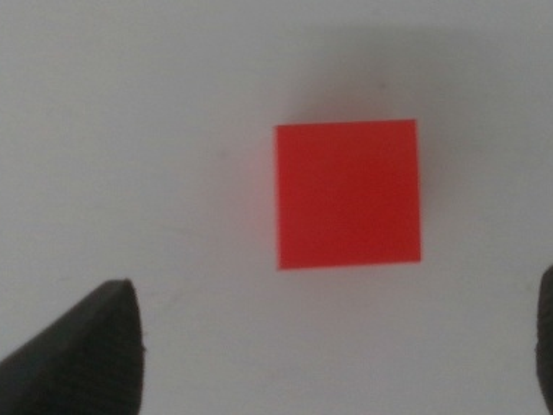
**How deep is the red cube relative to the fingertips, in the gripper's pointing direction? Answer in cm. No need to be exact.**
11

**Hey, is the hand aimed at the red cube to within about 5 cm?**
yep

